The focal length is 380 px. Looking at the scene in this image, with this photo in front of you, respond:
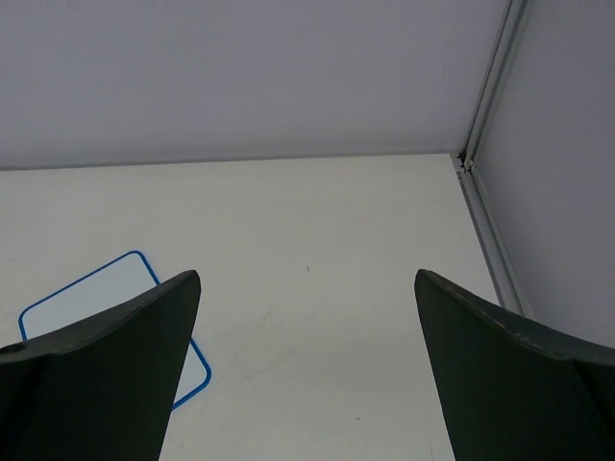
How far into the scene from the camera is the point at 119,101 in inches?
29.54

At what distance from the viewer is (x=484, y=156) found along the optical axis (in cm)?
75.5

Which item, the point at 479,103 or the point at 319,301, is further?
the point at 479,103

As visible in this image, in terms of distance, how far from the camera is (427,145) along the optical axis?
0.81 metres

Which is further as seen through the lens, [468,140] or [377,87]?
[468,140]

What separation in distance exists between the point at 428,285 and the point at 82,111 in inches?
33.82

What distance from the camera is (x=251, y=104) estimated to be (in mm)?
747

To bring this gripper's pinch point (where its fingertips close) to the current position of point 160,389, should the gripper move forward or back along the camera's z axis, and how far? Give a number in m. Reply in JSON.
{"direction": "back", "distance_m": 0.037}

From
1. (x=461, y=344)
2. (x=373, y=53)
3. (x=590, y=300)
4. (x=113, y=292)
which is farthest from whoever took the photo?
(x=373, y=53)

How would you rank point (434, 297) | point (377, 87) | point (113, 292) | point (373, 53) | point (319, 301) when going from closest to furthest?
1. point (434, 297)
2. point (319, 301)
3. point (113, 292)
4. point (373, 53)
5. point (377, 87)

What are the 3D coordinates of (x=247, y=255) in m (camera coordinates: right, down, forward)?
(-0.106, 0.035, 0.653)

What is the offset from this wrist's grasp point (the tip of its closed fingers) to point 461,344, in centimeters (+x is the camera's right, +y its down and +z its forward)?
(4.5, 1.3, -4.3)

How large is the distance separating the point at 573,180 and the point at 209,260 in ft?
1.82

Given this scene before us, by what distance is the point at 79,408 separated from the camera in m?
0.07

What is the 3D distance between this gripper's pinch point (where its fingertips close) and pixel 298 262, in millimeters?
487

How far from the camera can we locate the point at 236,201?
747mm

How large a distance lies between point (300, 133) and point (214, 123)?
180 mm

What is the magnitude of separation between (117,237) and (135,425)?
0.69 meters

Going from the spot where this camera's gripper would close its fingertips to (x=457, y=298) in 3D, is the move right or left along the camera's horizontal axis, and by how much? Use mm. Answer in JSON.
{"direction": "right", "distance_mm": 46}

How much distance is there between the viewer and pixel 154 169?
0.83 meters

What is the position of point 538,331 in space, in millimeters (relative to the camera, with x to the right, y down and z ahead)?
(54, 23, 88)

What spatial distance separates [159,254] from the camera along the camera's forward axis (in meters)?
0.67

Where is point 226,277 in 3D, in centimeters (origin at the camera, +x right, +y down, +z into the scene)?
(-13.8, 6.9, 62.7)

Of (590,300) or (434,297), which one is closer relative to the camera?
(434,297)

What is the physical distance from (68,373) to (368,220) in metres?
0.64

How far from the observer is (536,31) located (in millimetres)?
558

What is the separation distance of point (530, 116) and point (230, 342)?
22.78 inches
